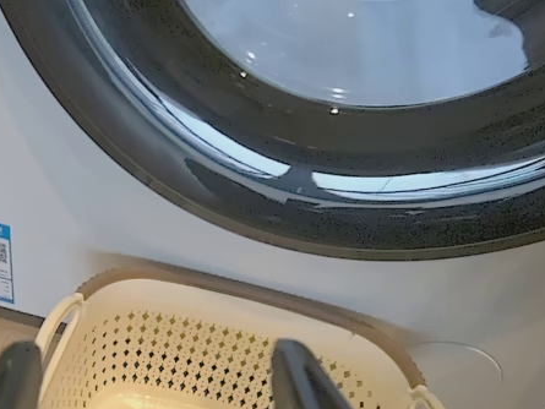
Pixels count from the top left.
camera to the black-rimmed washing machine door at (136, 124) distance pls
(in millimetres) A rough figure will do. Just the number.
401
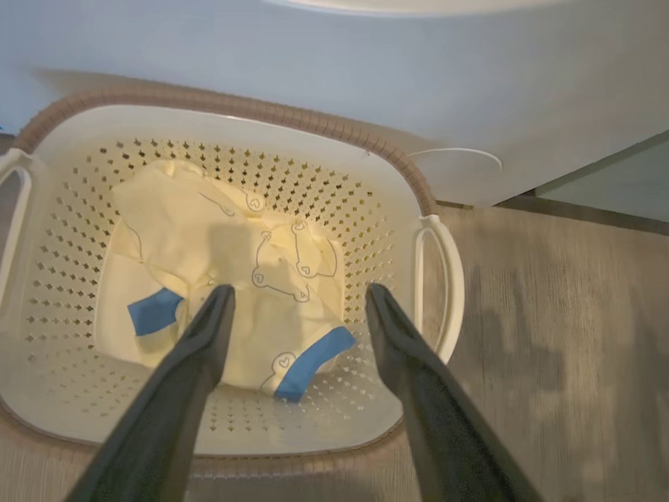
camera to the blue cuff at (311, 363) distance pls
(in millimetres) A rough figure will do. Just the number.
303
